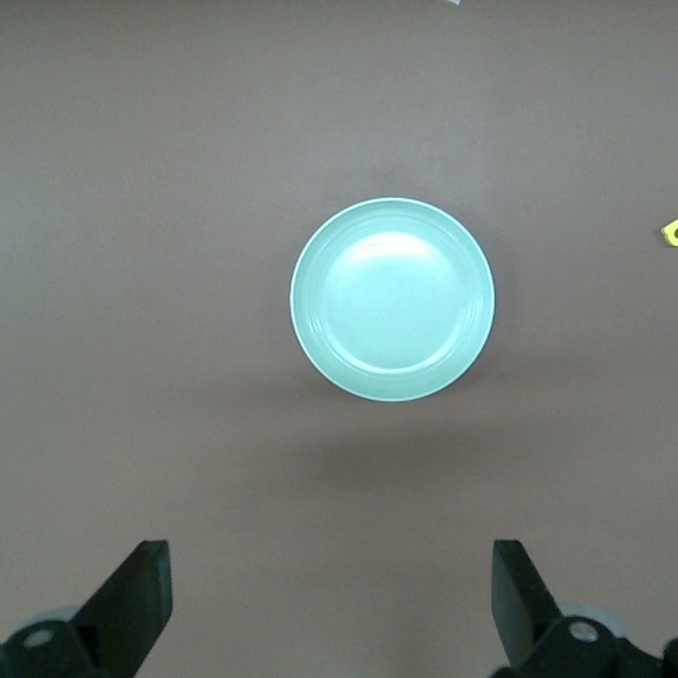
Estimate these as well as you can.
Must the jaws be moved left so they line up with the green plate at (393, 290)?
no
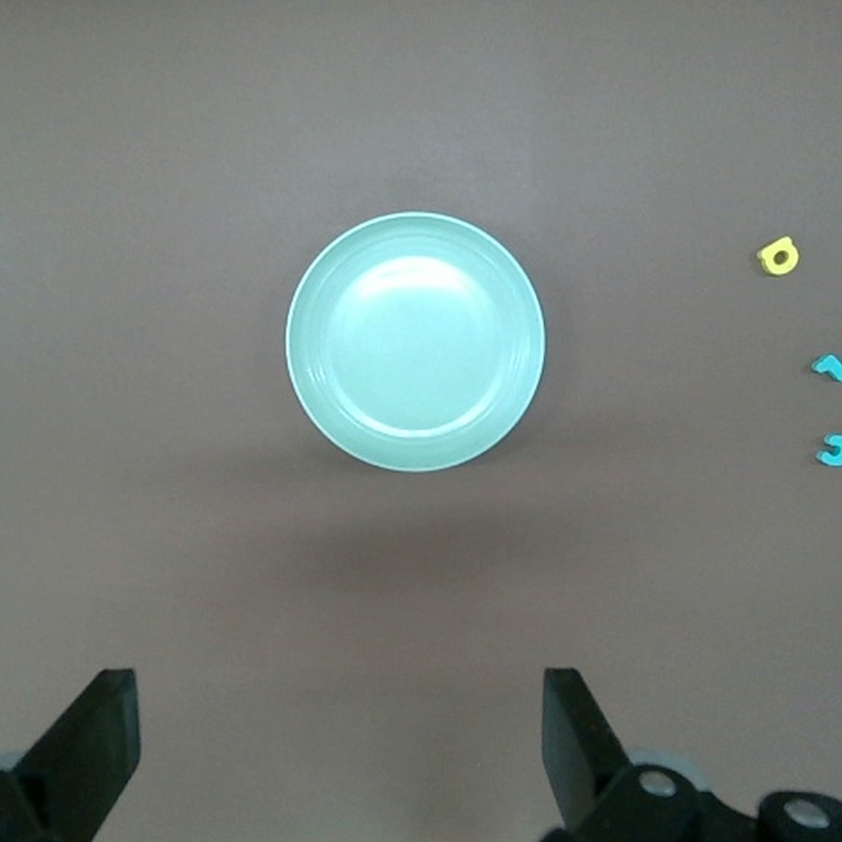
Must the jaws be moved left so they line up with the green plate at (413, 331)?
no
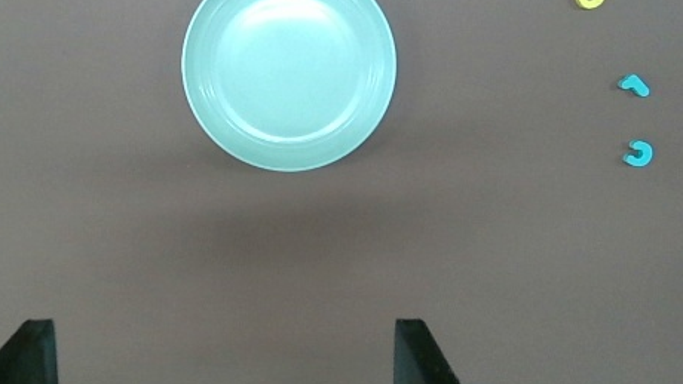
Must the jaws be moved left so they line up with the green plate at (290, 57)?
no
